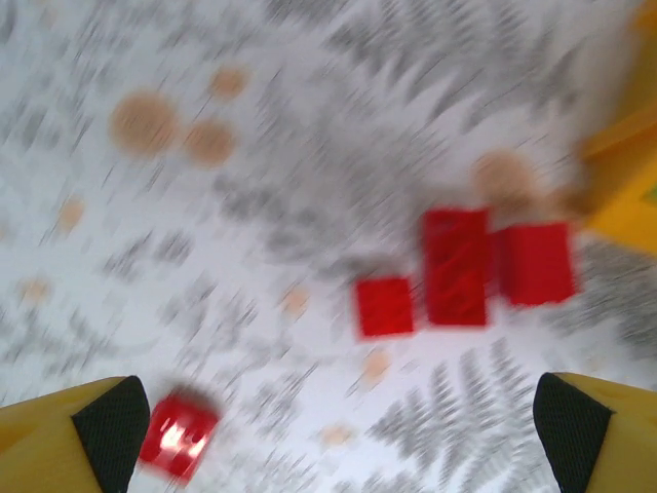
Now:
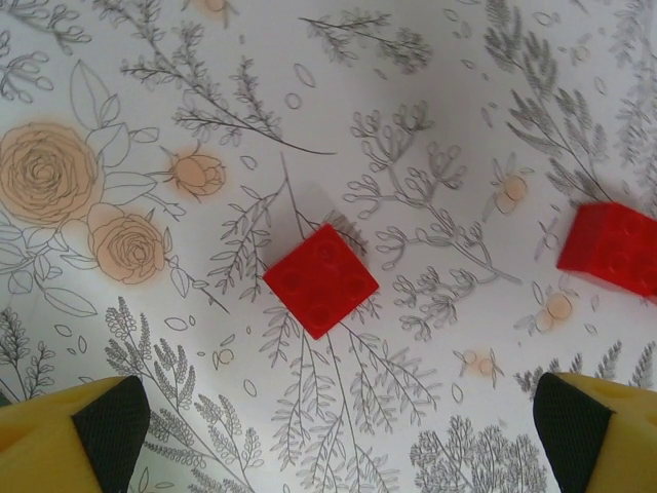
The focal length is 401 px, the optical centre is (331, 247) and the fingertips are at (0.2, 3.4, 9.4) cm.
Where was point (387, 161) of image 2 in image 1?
[193, 331]
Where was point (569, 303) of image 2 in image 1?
[382, 358]
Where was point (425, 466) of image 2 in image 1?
out of view
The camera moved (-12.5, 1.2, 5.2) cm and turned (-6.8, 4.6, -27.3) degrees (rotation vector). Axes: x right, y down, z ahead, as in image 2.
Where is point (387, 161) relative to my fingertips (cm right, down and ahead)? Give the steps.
Match in image 1: (193, 331)
Lens distortion: small
Corrected for the turn = (193, 331) rotated by (6.8, -4.6, 27.3) degrees = (145, 204)
Parallax in x = 145 - 387 = -242 px
Pixels from centre = 145 - 331 = -186 px
Depth = (focal length × move right - pixels from centre × move ahead) / parallax = (401 × (-12.5) - (-186) × 5.2) / (-242) = (-5012.5 - (-967.2)) / (-242) = -4045.3 / (-242) = 16.7 cm
Right of the camera = (x - centre x) × depth / focal length = (387 - 331) × 16.7 / 401 = 2.3 cm
Down from the camera = (y - centre y) × depth / focal length = (161 - 247) × 16.7 / 401 = -3.6 cm
From the fingertips = (right, down, depth) - fingertips = (2.3, -3.6, 16.7) - (0.2, 3.4, 9.4) = (2.1, -7.0, 7.3) cm
If I closed now, would that point be between the fingertips? no
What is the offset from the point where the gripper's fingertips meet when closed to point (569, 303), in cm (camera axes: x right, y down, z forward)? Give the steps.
Match in image 1: (382, 358)
Lens distortion: small
Corrected for the turn = (382, 358) rotated by (6.8, -4.6, 27.3) degrees = (306, 313)
Parallax in x = 306 - 569 = -263 px
Pixels from centre = 306 - 331 = -25 px
Depth = (focal length × move right - pixels from centre × move ahead) / parallax = (401 × (-12.5) - (-25) × 5.2) / (-263) = (-5012.5 - (-130)) / (-263) = -4882.5 / (-263) = 18.6 cm
Right of the camera = (x - centre x) × depth / focal length = (569 - 331) × 18.6 / 401 = 11.0 cm
Down from the camera = (y - centre y) × depth / focal length = (303 - 247) × 18.6 / 401 = 2.6 cm
From the fingertips = (right, down, depth) - fingertips = (11.0, 2.6, 18.6) - (0.2, 3.4, 9.4) = (10.8, -0.8, 9.2) cm
If I closed now, would that point be between the fingertips? no
